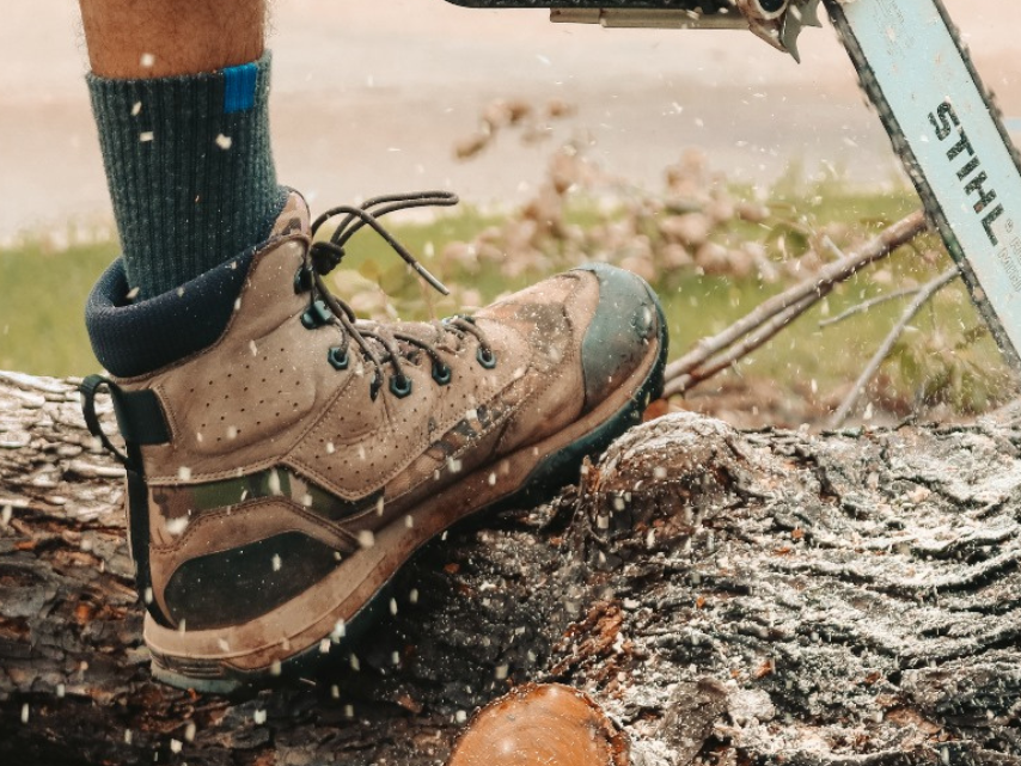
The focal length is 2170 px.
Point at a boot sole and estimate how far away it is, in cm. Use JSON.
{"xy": [385, 559], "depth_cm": 114.6}
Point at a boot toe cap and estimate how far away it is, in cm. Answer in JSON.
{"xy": [619, 332], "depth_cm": 122.7}
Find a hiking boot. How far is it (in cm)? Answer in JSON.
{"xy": [337, 434], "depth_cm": 111.8}
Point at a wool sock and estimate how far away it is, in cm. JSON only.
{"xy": [188, 170], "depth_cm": 106.1}
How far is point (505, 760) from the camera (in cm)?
95.1
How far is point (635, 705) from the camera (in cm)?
102.6
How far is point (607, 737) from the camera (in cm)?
94.4
